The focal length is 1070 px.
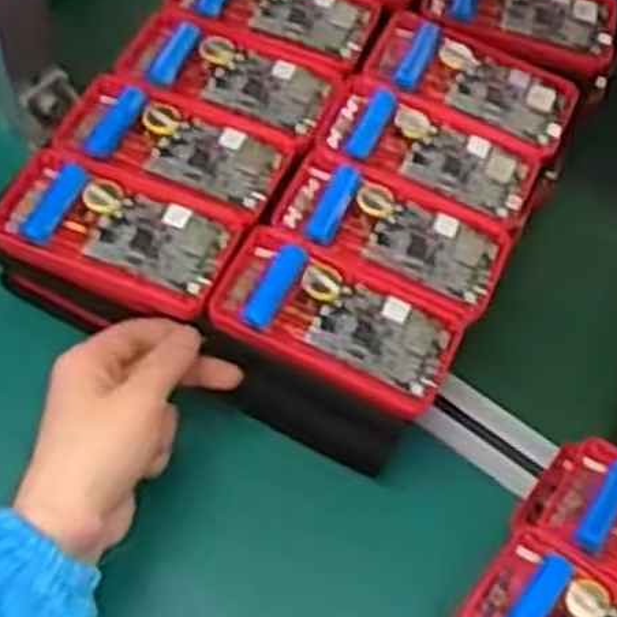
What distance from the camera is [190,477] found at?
22.48 inches

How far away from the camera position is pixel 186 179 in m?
0.587

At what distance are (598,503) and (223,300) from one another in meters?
0.212

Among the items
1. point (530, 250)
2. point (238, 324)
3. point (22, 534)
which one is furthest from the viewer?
point (530, 250)

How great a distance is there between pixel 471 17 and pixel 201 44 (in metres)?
0.169

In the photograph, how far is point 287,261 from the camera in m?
0.560

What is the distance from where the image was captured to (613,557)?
1.678 feet

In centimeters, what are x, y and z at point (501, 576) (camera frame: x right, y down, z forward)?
(9.3, 12.9, 50.8)

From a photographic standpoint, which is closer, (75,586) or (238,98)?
(75,586)

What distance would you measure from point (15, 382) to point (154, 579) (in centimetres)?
20.3

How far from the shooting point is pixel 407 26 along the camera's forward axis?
0.664 m

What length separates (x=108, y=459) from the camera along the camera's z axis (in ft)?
1.586

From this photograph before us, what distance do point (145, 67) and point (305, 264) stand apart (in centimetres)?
16.1

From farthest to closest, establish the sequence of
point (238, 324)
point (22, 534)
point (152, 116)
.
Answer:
point (152, 116)
point (238, 324)
point (22, 534)

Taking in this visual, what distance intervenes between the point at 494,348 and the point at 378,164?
0.147m

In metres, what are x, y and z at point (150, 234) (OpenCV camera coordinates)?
(-0.084, -0.039, 0.572)

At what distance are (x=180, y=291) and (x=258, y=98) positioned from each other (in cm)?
13.9

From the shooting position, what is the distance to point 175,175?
0.588m

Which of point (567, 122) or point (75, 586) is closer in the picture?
point (75, 586)

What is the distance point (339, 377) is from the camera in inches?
21.44

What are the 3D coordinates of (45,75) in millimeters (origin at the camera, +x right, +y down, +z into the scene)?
(-161, -143, 668)

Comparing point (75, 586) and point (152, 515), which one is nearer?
point (75, 586)

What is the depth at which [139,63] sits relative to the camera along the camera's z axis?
63.0 cm
